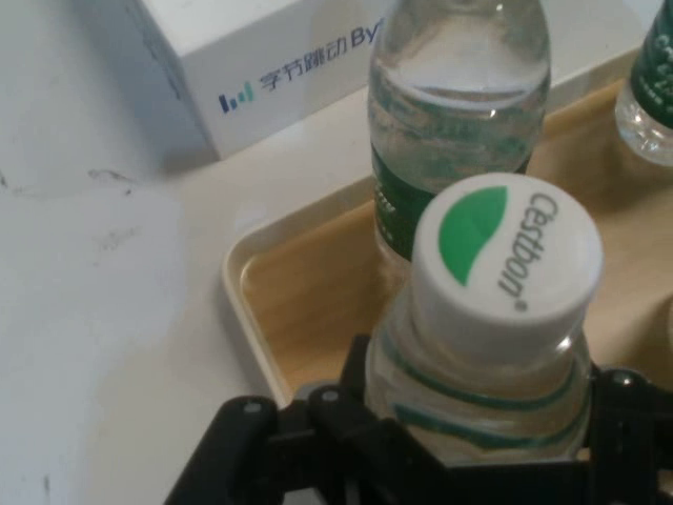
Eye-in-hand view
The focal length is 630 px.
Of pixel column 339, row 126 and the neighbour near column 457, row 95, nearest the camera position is the neighbour near column 457, row 95.
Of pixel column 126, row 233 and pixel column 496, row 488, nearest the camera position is pixel column 496, row 488.
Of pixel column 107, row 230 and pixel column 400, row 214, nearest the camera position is pixel column 400, row 214.
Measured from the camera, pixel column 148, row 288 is 12.3 inches away.
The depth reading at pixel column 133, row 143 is 13.8 inches.
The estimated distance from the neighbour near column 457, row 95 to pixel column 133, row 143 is 8.7 inches.
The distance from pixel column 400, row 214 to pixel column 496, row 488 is 5.6 inches.
